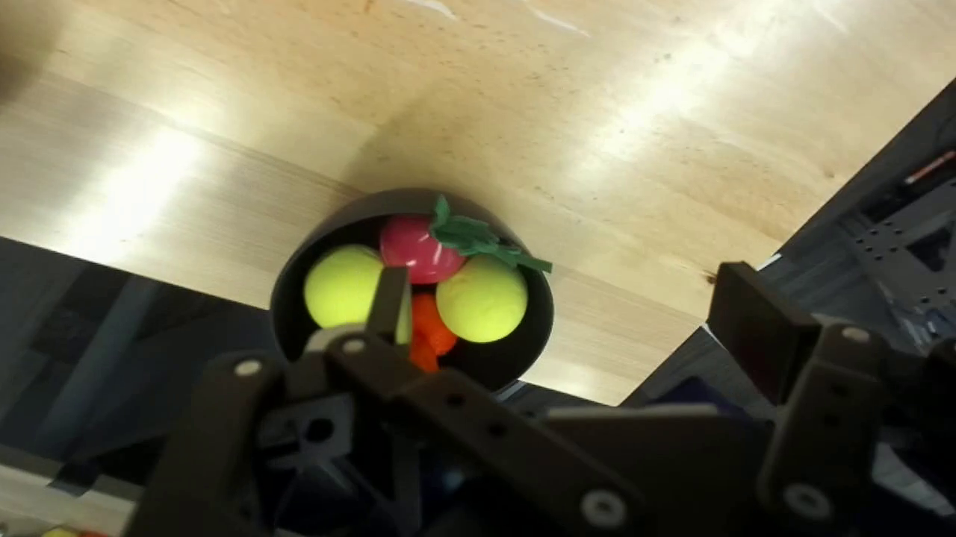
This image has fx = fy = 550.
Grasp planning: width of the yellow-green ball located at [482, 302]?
2.5 inches.
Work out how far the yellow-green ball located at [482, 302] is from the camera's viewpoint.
14.3 inches.
